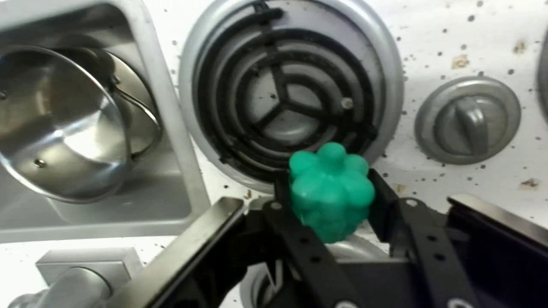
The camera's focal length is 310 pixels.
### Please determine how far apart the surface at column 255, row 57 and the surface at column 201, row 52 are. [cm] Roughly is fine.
About 3 cm apart.

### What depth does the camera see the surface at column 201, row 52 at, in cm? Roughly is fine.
About 19 cm.

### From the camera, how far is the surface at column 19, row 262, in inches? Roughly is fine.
Its depth is about 13 in.

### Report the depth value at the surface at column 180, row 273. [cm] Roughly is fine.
9 cm, roughly.

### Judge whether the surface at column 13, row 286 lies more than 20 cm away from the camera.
Yes

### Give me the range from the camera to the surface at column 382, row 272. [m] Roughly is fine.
It's about 0.09 m away.

